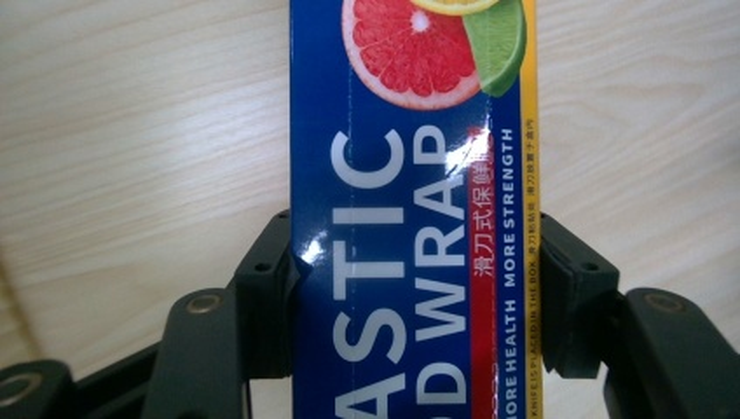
3D distance between the spot at pixel [721, 95] and the spot at pixel [215, 240] - 30 centimetres.
larger camera distance the spot at pixel [42, 189] or the spot at pixel [712, 21] - The spot at pixel [712, 21].
3D distance between the spot at pixel [117, 61] and the spot at pixel [63, 192] - 6 centimetres.
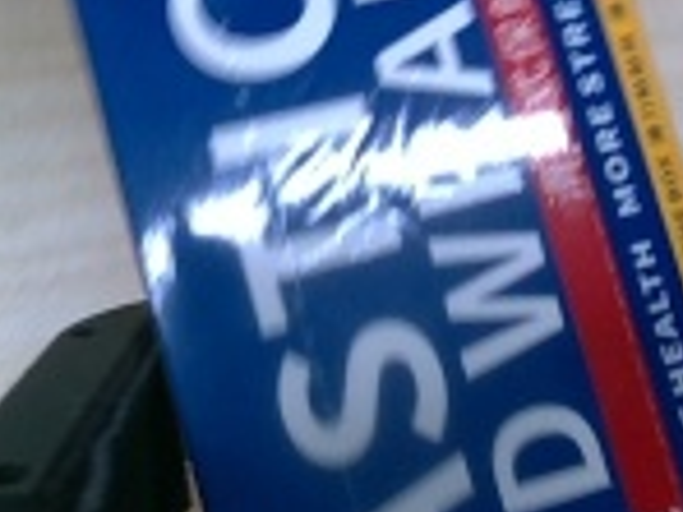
3D distance between the spot at pixel [399, 472] and the spot at pixel [237, 260] - 2 centimetres.
larger camera distance the spot at pixel [25, 66] or the spot at pixel [297, 509] - The spot at pixel [25, 66].
3D distance between the spot at pixel [113, 232] and the spot at pixel [237, 509] - 6 centimetres.
